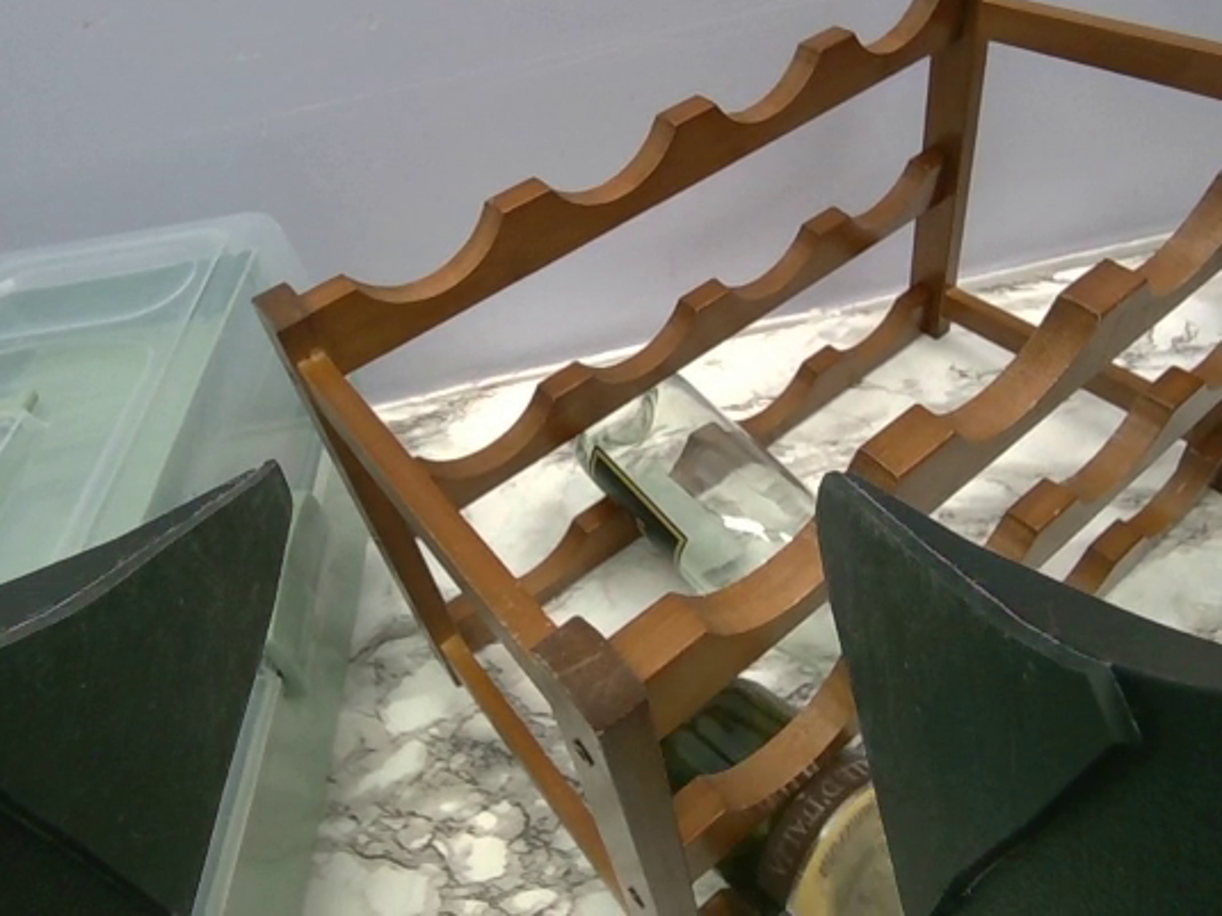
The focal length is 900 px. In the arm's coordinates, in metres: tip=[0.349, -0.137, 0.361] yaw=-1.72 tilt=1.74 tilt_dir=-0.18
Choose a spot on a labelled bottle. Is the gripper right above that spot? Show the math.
Labelled bottle: at (837, 834)
Spot straight below the gripper: (616, 750)
Error right in the picture ≈ 0.062 m
Error up in the picture ≈ 0.036 m (as if seen from straight overhead; perspective puts the point's pixel below the landing spot)
Picture right, in the arm's axes = (cos(yaw), sin(yaw)) = (cos(-1.72), sin(-1.72)) = (-0.149, -0.989)
Picture up, in the arm's axes = (-sin(yaw), cos(yaw)) = (0.989, -0.149)
Move = error right · picture right + error up · picture up = 0.062 · (-0.149, -0.989) + 0.036 · (0.989, -0.149) = (0.026, -0.067) m
New position = tip + move = (0.349, -0.137) + (0.026, -0.067) = (0.375, -0.204) m
Length of the move = √(0.026² + (-0.067)²) = 0.072 m
Lined up (within 0.02 m)? 0.072 ≥ 0.02, so no
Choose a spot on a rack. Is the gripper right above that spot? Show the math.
Rack: at (722, 140)
Spot straight below the gripper: (616, 750)
Error right in the picture ≈ 0.060 m
Error up in the picture ≈ 0.309 m
Picture right, in the arm's axes = (cos(yaw), sin(yaw)) = (cos(-1.72), sin(-1.72)) = (-0.149, -0.989)
Picture up, in the arm's axes = (-sin(yaw), cos(yaw)) = (0.989, -0.149)
Move = error right · picture right + error up · picture up = 0.060 · (-0.149, -0.989) + 0.309 · (0.989, -0.149) = (0.297, -0.105) m
New position = tip + move = (0.349, -0.137) + (0.297, -0.105) = (0.646, -0.242) m
Length of the move = √(0.297² + (-0.105)²) = 0.315 m
Lined up (within 0.02 m)? 0.315 ≥ 0.02, so no
